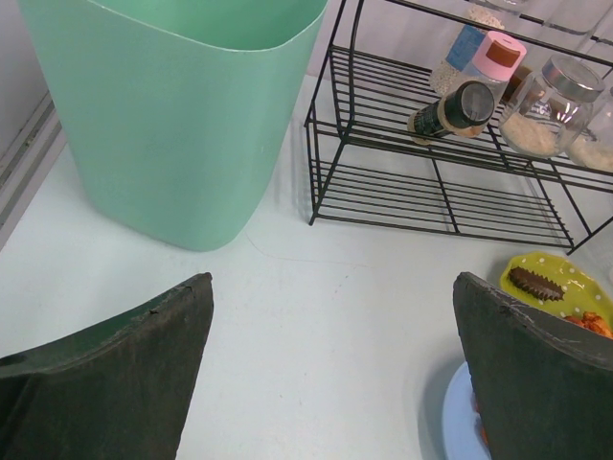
The pink lid at (499, 57) reaches the black cap at (470, 103) after moving, by the camera's directions, 0.049 metres to the left, 0.066 metres down and 0.056 metres back.
Which way the pink lid moves to reach the rack at (386, 181), left or right in the image: left.
depth from camera, the rack at (386, 181) vs the pink lid: farther
Toward the rack at (386, 181), the black cap at (470, 103) must move in the image in this vertical direction: down.
